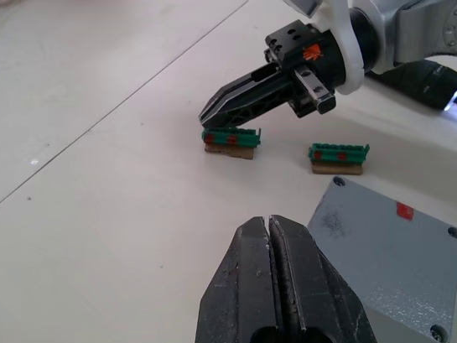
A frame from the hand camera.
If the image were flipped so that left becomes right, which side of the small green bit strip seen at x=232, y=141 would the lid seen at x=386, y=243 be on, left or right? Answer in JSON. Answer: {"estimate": "left"}
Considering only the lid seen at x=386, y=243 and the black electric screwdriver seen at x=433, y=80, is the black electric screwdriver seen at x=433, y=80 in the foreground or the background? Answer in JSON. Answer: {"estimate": "the background"}
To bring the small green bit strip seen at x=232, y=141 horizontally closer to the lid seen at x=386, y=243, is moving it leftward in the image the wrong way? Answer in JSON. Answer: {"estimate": "yes"}
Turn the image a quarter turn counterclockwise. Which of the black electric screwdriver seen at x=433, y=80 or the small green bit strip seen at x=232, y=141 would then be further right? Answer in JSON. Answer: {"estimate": "the small green bit strip"}
